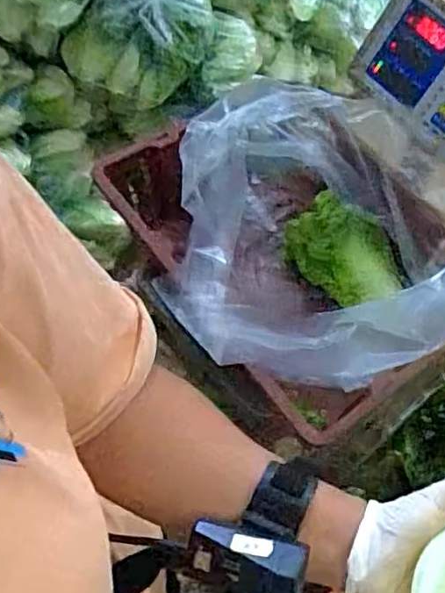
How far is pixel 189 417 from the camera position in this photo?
40.0 centimetres

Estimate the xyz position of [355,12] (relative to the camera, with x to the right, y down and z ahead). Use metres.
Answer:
(0.375, -0.788, 1.621)

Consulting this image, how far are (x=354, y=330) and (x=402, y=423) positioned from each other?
727 mm

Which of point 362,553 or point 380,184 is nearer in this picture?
point 362,553

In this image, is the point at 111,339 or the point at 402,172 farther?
the point at 402,172

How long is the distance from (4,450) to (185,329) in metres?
0.377

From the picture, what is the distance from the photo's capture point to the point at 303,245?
0.813m

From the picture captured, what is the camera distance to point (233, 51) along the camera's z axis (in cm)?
146.5

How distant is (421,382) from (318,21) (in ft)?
3.508

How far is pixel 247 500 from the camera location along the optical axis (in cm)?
38.1

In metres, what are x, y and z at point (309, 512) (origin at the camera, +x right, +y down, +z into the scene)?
(0.056, 0.137, 0.372)

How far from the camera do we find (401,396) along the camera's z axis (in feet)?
3.828

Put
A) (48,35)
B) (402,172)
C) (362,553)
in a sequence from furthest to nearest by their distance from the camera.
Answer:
(48,35), (402,172), (362,553)

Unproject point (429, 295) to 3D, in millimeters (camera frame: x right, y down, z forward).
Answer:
(198, -1, 543)

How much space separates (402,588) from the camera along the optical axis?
13.66 inches

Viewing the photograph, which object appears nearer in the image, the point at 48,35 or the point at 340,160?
the point at 340,160

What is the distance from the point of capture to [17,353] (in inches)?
10.62

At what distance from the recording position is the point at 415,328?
1.884 ft

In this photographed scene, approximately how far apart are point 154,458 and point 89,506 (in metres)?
0.096

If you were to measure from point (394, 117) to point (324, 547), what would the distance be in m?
0.571

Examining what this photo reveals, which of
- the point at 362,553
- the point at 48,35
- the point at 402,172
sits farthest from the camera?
the point at 48,35

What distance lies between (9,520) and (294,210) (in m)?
0.751

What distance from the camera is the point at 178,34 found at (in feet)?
4.688
